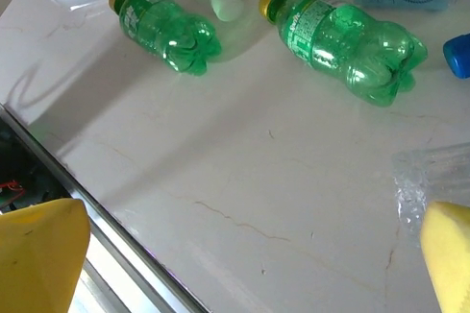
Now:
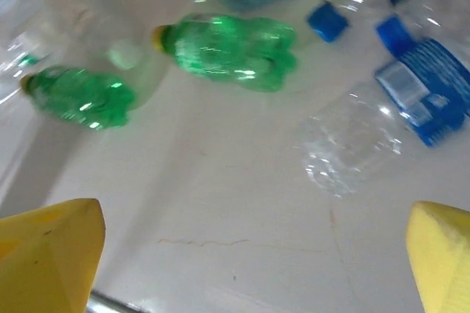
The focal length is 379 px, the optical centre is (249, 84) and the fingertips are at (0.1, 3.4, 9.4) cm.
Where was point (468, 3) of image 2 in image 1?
out of view
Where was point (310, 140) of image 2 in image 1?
[398, 170]
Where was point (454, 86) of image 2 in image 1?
out of view
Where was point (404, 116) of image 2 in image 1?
out of view
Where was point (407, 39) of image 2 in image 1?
out of view
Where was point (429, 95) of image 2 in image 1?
out of view
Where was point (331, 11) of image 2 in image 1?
out of view
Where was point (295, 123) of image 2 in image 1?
[387, 145]
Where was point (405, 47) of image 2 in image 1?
out of view
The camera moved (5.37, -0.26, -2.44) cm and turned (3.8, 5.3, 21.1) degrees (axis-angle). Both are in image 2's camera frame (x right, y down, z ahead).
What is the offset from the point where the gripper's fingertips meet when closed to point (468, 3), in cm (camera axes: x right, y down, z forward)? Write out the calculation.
Match in image 1: out of view, so can't triangulate
Estimated depth ≈ 24.6 cm
Right of the camera ≈ 14.4 cm
Down from the camera ≈ -5.3 cm
From the fingertips = (right, down, depth) - fingertips = (14.4, -5.3, 24.6) - (0.1, 3.4, 9.4) = (14.3, -8.7, 15.2) cm
Would closing now pinch that exact spot? no
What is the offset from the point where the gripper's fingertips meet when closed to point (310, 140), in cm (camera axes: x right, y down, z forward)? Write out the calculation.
Match in image 1: (398, 170)
Lens distortion: small
With the camera's turn undone = (398, 170) rotated by (-3.8, -5.3, -21.1) degrees = (386, 141)
Shift in x = 386 - 310 = 76 px
Pixels from centre = 386 - 249 = 137 px
Depth = (focal length · move right - pixels from centre · move ahead) / shift = (379 · 5.37 - 137 · (-2.44)) / 76 = (2035.23 - (-334.28)) / 76 = 2369.51 / 76 = 31.2 cm
Right of the camera = (x - centre x) · depth / focal length = (310 - 249) · 31.2 / 379 = 5.0 cm
Down from the camera = (y - centre y) · depth / focal length = (140 - 84) · 31.2 / 379 = 4.6 cm
From the fingertips = (right, down, depth) - fingertips = (5.0, 4.6, 31.2) - (0.1, 3.4, 9.4) = (4.9, 1.2, 21.8) cm
Would closing now pinch that exact spot? no
